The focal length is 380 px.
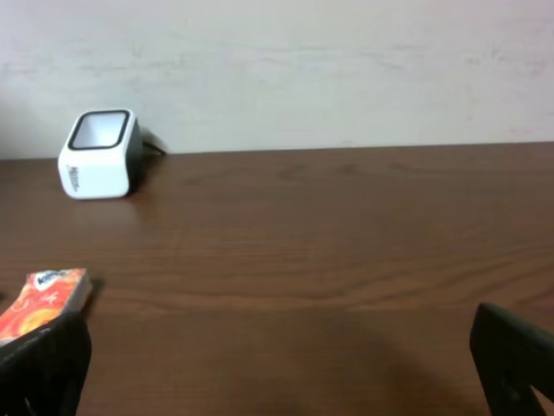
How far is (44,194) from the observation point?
51.5 centimetres

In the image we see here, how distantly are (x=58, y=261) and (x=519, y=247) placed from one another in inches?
18.65

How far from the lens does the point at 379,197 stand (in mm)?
474

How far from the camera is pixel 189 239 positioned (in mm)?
413

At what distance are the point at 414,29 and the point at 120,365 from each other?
0.540 metres

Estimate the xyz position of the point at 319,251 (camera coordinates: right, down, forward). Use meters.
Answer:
(0.043, 0.044, 0.385)

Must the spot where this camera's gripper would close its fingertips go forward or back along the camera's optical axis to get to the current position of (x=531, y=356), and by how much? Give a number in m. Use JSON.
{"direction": "back", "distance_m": 0.021}

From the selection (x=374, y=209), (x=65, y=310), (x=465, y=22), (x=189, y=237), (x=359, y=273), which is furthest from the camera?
(x=465, y=22)

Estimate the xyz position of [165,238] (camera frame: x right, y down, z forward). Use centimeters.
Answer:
(-12.4, 3.4, 41.7)

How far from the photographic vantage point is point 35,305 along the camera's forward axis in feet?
0.959

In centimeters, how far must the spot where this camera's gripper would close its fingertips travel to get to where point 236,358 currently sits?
20.4

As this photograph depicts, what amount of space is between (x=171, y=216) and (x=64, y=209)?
149 millimetres

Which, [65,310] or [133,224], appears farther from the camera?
[133,224]

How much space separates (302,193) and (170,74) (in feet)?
0.895

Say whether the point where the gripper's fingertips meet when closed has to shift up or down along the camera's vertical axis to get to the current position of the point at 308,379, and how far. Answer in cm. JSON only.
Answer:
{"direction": "down", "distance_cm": 8.6}

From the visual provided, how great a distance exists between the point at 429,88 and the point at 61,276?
539mm

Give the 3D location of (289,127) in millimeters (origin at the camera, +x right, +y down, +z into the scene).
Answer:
(19, -128, 598)

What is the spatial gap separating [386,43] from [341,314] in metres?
0.403

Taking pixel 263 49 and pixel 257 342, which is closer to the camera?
pixel 257 342

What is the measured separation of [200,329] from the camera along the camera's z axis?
0.304m

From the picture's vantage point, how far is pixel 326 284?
0.343 metres

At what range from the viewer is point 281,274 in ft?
1.175

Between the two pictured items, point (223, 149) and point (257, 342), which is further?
point (223, 149)

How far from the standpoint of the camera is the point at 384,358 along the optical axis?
0.901 feet

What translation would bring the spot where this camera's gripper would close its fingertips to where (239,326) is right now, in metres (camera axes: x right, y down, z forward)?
(-0.030, 0.062, 0.211)

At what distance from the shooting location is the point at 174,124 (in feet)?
1.954

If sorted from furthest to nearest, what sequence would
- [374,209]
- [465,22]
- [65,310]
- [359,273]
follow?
[465,22] > [374,209] > [359,273] > [65,310]
